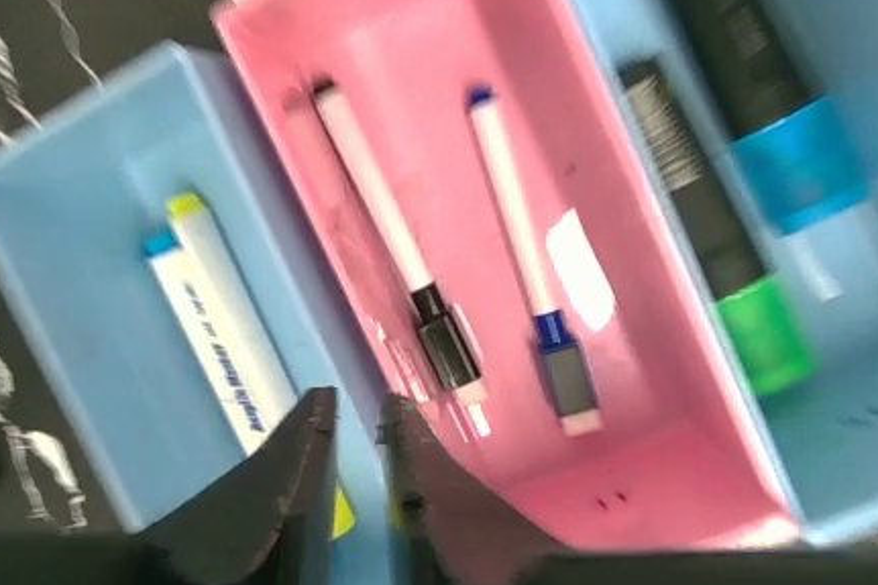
the dark highlighter @ (x=766, y=339) left or right of hand = Right
